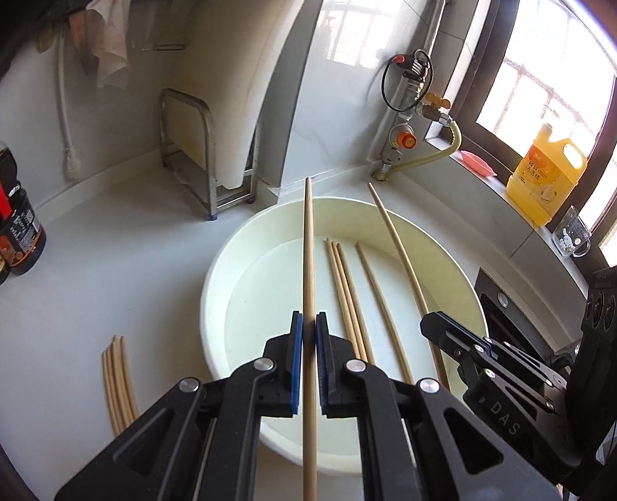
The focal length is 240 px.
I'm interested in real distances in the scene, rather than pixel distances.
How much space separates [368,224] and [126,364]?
0.337 metres

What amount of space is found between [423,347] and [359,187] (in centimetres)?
34.9

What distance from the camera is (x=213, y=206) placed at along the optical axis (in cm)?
31.4

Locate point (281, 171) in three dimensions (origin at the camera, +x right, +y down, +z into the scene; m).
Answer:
(-0.038, -0.113, 0.329)

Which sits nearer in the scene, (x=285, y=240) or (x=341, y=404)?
(x=341, y=404)

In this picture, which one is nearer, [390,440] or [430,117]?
[390,440]

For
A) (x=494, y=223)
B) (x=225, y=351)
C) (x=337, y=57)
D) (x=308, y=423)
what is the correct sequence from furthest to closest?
(x=494, y=223), (x=337, y=57), (x=225, y=351), (x=308, y=423)

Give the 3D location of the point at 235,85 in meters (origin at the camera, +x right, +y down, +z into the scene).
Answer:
(-0.077, -0.176, 0.201)

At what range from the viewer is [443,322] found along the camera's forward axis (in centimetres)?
13.7

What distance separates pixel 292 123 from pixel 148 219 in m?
0.253

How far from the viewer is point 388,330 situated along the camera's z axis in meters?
0.242

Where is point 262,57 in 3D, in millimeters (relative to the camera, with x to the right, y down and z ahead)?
(-45, -192, 176)

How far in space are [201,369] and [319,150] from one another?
0.340 metres

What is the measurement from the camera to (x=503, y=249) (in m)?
0.407

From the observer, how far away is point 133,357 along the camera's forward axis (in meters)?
0.180

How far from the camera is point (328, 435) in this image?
0.519 feet

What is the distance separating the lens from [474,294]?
0.230 metres

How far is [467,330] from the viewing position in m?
0.129

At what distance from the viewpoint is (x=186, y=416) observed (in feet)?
0.160

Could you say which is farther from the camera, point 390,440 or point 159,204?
point 159,204

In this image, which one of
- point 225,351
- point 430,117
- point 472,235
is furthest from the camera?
point 472,235

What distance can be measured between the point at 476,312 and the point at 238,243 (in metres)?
0.274

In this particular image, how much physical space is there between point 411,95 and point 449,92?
0.387 feet
